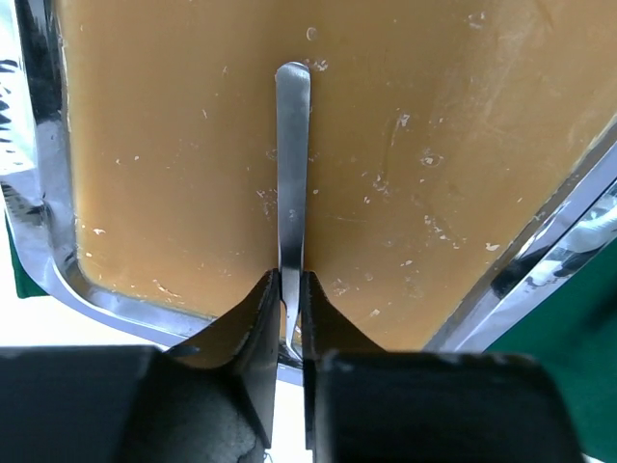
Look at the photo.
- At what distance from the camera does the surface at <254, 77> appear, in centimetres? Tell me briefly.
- The surface at <254, 77> lies at roughly 10.8 centimetres from the camera.
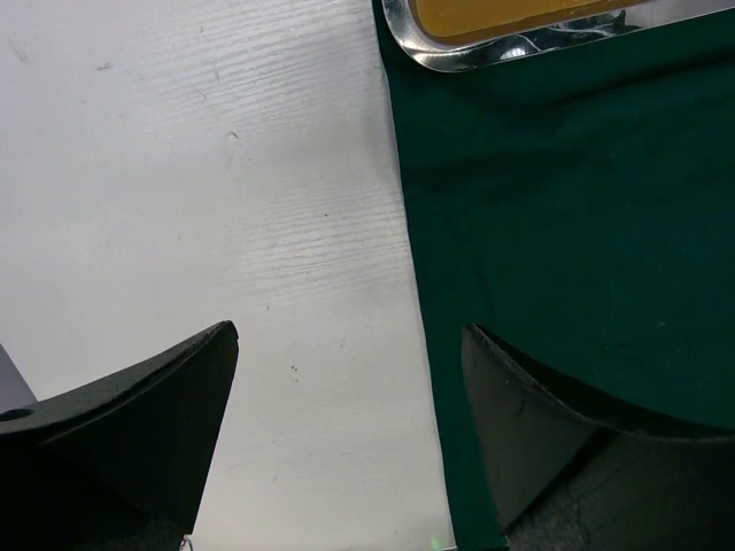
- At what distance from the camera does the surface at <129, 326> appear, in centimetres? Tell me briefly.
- The surface at <129, 326> lies at roughly 30.1 centimetres from the camera.
